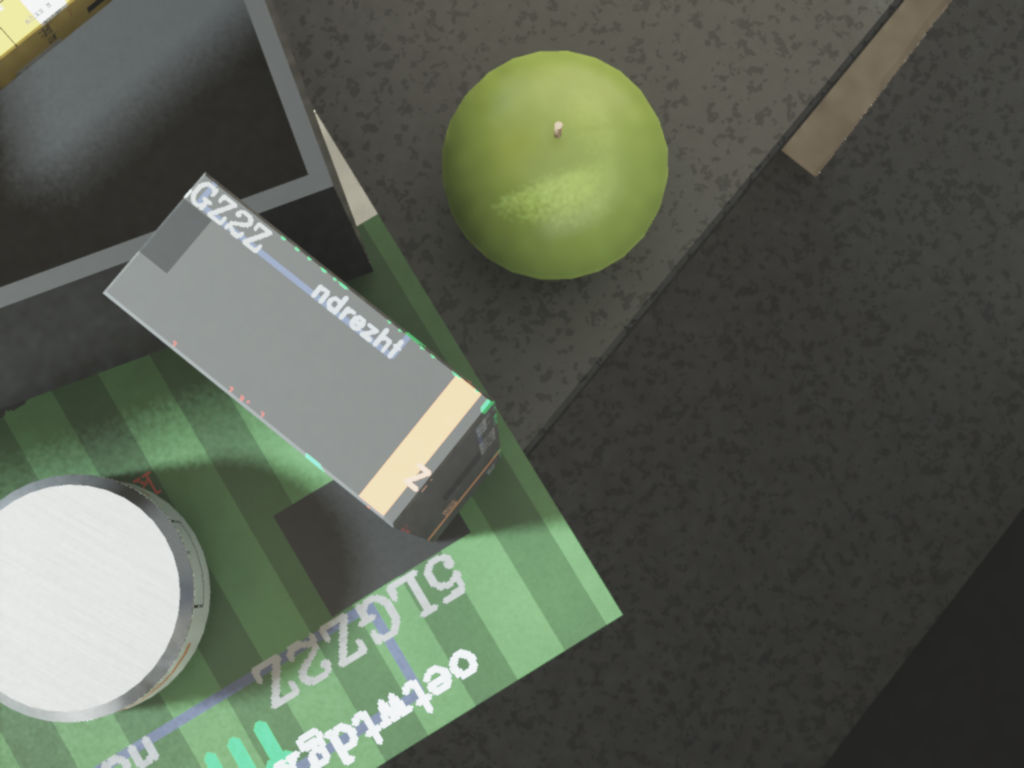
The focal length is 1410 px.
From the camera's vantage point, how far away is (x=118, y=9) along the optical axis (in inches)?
21.52

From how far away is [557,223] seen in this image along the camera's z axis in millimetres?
472

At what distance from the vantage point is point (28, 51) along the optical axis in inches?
18.38

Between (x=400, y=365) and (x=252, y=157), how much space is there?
0.218 metres

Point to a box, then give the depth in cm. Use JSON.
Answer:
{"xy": [312, 360], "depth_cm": 35.0}

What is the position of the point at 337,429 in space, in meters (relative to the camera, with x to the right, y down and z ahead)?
(-0.043, 0.011, 0.348)

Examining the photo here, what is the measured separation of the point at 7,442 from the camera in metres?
0.528

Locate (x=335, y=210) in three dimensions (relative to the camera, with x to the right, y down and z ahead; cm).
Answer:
(-5.5, -5.4, 44.1)

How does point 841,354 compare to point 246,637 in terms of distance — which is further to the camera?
point 841,354

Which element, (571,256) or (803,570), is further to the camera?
(803,570)

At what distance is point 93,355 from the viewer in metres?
0.503

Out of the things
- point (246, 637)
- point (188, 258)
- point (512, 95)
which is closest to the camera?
point (188, 258)

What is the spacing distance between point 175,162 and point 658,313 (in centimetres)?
73.9

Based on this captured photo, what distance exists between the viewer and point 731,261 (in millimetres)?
1237

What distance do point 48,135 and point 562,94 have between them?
20.6cm

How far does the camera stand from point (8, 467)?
1.727 ft

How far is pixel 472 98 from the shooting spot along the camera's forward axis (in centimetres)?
48.5

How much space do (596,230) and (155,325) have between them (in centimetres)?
17.5
